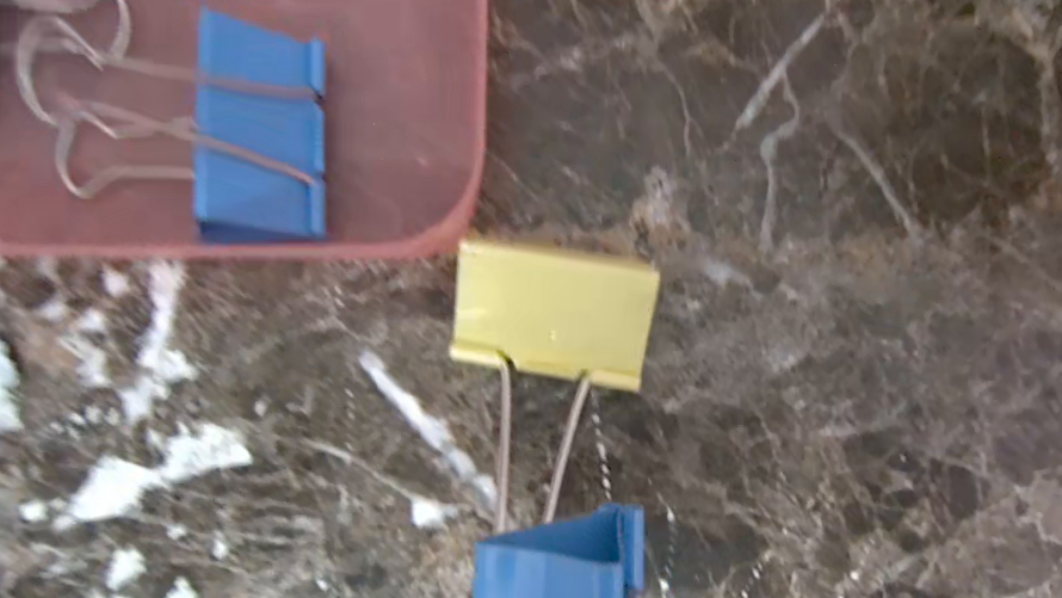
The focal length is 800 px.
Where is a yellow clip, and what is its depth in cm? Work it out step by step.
Pixel: (554, 310)
Edge pixels: (456, 300), (649, 327)
Size in pixels = √((649 - 456)² + (327 - 300)²) = 195 px
Actual size ≈ 4.9 cm
Depth = focal length · actual size / size in pixels = 800 · 4.9 / 195 = 20.1 cm
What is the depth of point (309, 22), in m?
0.228
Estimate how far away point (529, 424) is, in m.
0.214
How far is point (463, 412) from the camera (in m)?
0.214
